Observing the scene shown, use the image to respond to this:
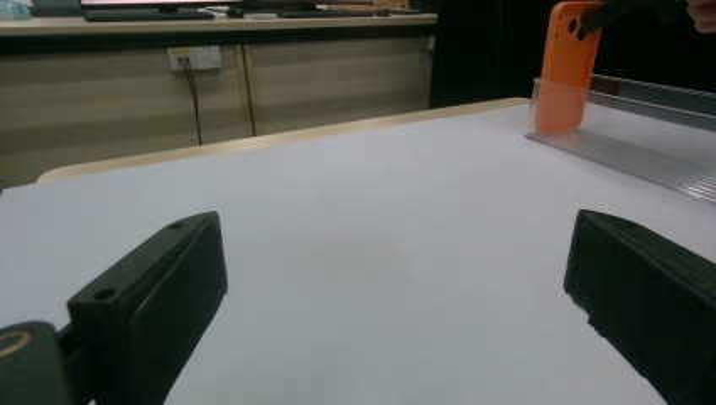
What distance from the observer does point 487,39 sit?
1.347m

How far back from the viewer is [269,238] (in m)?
0.271

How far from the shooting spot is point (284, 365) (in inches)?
7.05

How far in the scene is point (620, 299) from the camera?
0.250 ft

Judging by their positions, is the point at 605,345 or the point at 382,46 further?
the point at 382,46

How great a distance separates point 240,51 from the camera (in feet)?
4.445

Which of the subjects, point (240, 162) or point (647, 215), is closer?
point (647, 215)

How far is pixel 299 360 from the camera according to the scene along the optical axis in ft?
0.596

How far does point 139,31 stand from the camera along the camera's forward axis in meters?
1.157

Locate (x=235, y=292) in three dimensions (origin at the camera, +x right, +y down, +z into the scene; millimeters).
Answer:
(-74, 56, 222)

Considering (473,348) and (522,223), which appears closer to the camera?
(473,348)

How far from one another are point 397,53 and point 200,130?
37.46 inches

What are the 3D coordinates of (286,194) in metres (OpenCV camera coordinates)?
(-0.064, -0.006, 0.330)

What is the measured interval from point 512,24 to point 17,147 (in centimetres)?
167.6

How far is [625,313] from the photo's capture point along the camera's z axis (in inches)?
2.95

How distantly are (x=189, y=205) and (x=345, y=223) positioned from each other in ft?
0.448

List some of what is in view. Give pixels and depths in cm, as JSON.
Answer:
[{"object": "case", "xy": [568, 68], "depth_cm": 44.2}, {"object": "tray", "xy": [642, 144], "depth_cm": 35.5}]
